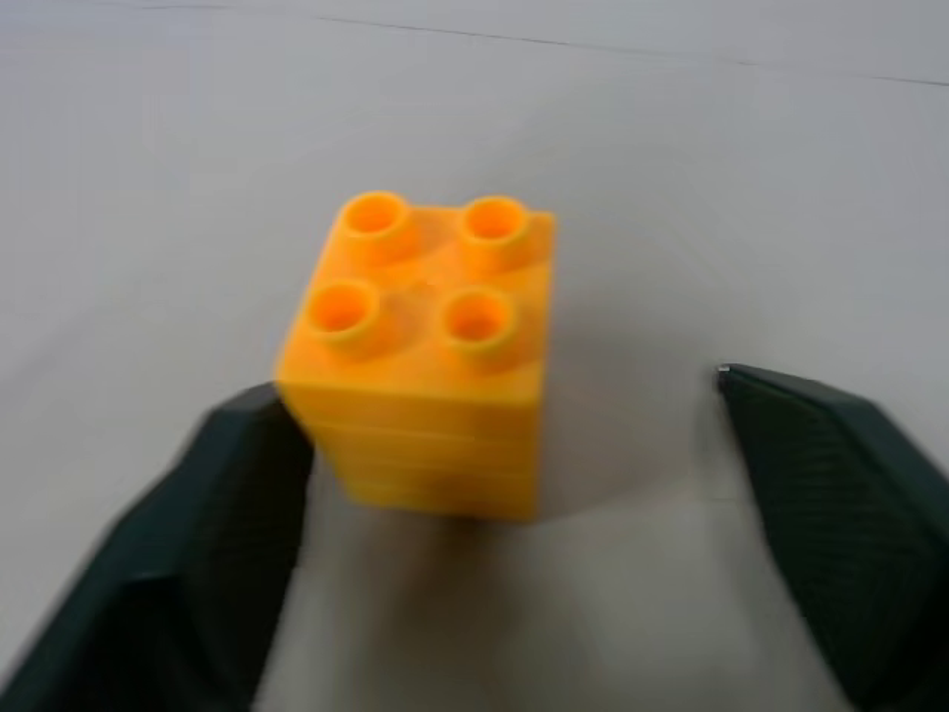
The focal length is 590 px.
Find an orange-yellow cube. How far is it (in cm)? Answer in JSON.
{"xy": [421, 358], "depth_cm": 6.9}
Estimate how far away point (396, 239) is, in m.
0.08
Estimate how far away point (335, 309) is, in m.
0.07
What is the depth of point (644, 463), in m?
0.10
